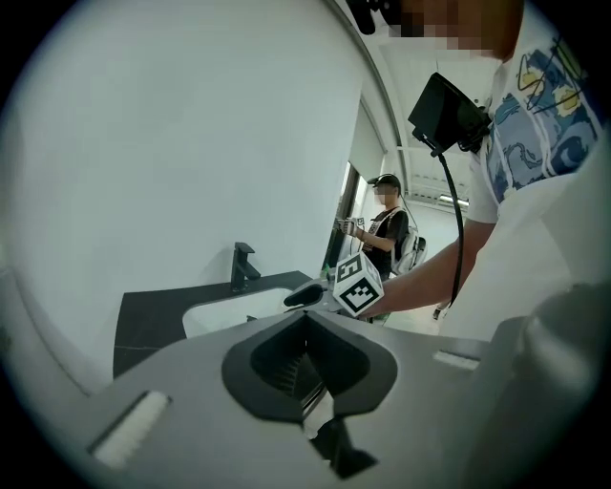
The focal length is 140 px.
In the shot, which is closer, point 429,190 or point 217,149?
point 217,149

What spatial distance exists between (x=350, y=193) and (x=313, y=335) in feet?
5.789

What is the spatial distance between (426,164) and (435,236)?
5.784 feet

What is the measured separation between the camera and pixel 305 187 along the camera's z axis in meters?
0.716

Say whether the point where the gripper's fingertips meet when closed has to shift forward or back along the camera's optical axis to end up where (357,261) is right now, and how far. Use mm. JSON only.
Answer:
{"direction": "forward", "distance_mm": 144}

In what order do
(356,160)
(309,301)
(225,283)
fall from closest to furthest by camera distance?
(309,301), (225,283), (356,160)

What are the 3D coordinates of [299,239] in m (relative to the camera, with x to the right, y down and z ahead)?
(-0.038, -0.019, 0.787)

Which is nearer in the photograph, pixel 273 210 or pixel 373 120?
pixel 273 210

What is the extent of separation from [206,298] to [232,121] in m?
0.610

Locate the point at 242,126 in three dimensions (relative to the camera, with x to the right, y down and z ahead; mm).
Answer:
(-223, -411, 403)

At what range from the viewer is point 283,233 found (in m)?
0.687

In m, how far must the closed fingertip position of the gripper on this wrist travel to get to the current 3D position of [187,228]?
0.482

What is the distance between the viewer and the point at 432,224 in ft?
9.726

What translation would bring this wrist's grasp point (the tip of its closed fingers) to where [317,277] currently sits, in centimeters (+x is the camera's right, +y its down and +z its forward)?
(7.5, 20.5, 94.1)

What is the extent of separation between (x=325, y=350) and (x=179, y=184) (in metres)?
0.521

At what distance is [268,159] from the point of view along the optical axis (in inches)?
20.46

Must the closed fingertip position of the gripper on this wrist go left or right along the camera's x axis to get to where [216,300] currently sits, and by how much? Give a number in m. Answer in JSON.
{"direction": "left", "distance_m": 0.304}

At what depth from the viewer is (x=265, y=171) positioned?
0.527 meters

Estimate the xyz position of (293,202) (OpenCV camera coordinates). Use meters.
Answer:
(-0.061, -0.194, 0.683)

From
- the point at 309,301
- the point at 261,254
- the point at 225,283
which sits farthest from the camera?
the point at 261,254

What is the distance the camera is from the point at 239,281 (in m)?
0.487

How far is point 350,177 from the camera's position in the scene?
158.9 cm

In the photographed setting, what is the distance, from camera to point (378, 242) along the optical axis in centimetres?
91.9

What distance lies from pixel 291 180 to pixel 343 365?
2.235 feet

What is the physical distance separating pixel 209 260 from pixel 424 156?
3522mm

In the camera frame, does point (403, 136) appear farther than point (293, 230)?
Yes

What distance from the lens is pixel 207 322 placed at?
1.245 feet
